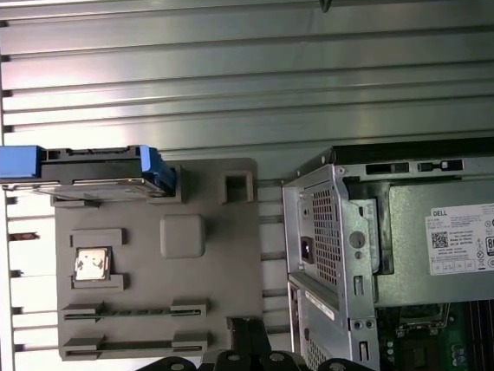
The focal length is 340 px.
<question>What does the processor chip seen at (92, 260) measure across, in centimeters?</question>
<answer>3.5</answer>
